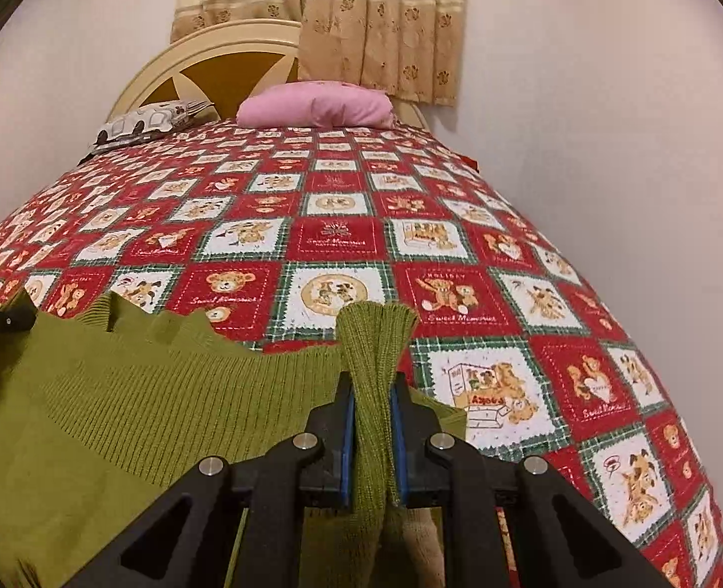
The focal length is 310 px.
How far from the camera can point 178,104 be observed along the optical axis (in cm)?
97.9

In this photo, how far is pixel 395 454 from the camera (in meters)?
0.076

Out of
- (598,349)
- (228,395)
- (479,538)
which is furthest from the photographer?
(598,349)

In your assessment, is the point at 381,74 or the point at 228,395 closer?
the point at 228,395

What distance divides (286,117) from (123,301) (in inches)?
35.34

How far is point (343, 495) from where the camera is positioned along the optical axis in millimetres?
60

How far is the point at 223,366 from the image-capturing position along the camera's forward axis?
154 millimetres

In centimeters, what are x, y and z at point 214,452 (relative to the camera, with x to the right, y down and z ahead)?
(-6.9, 7.3, 11.6)

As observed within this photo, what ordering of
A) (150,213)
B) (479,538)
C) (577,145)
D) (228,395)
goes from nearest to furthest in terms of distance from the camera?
(479,538) → (228,395) → (150,213) → (577,145)

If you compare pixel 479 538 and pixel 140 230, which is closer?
pixel 479 538

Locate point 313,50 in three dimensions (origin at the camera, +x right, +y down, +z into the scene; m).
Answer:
(-0.230, -1.130, 1.076)

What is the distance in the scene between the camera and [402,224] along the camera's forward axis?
314mm

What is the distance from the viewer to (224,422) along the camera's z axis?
0.130 meters

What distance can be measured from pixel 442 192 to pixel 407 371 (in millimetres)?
351

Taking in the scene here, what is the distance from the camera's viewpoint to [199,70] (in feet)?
3.486

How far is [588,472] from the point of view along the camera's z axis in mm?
119

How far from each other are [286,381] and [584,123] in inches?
59.95

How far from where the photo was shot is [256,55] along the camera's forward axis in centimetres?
106.9

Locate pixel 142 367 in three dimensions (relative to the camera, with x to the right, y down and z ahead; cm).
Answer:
(-13.3, 4.3, 14.7)

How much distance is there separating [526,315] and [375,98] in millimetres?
972

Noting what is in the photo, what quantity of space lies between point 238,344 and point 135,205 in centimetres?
38.5

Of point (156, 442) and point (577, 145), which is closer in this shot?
point (156, 442)

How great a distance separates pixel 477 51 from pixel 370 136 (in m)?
1.043
